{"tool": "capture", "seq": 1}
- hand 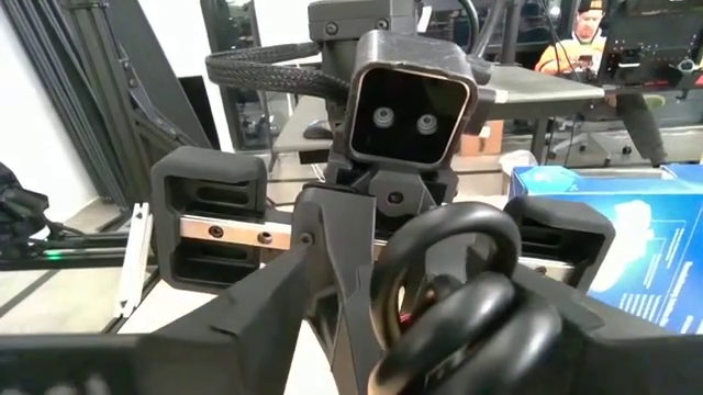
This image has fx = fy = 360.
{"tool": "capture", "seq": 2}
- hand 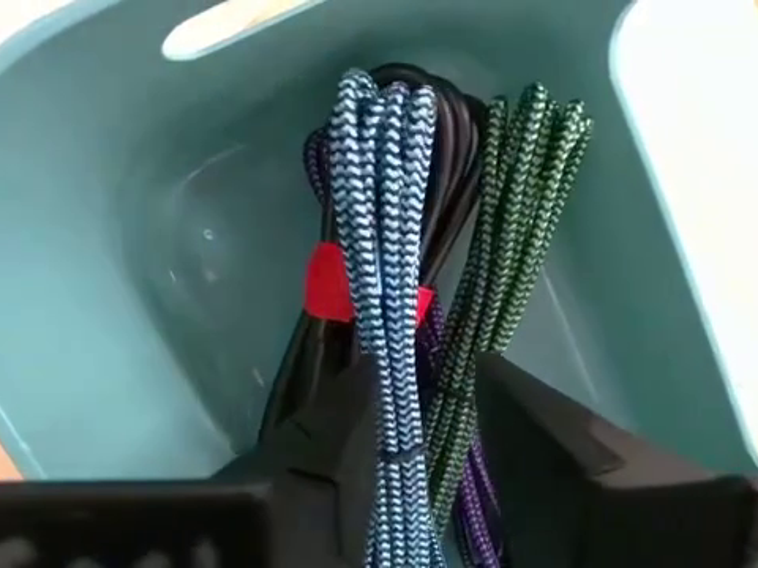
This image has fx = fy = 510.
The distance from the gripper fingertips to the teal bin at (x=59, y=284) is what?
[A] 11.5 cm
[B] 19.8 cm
A
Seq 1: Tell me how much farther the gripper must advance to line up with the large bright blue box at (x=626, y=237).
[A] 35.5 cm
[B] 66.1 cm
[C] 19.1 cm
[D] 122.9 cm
C
